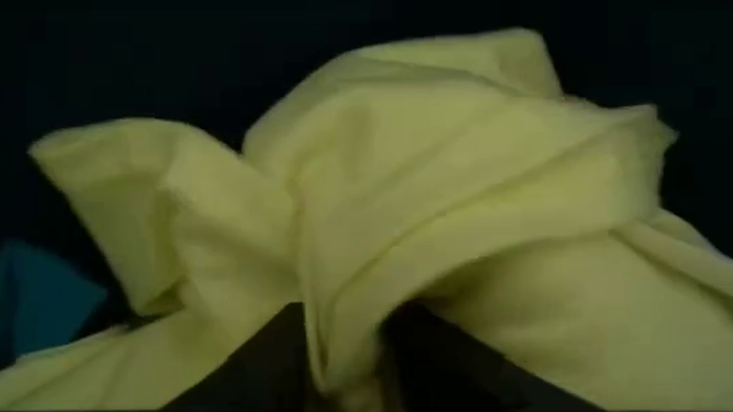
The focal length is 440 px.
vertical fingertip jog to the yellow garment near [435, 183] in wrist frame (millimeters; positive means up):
35
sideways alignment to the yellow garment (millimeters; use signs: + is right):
16
